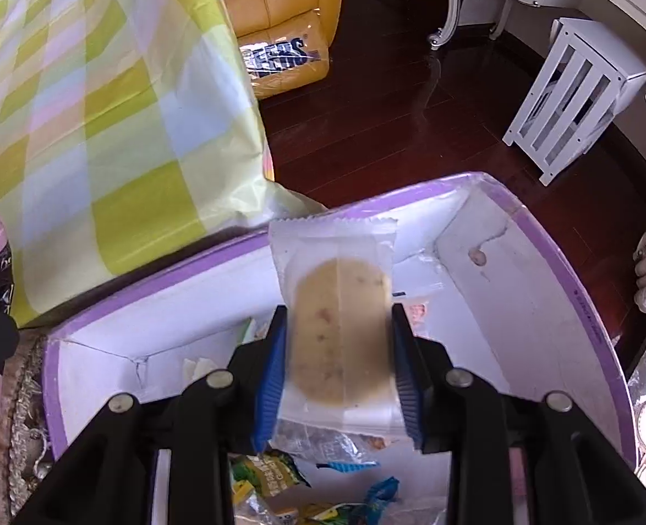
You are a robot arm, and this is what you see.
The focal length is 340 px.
How much distance separates the camera from the point at <80, 130>?
It's 6.8 inches away.
How much distance separates the camera from the point at <275, 90>?
It's 35.0 inches away.
How much distance separates the camera from the point at <320, 222>?
It's 5.2 inches away.
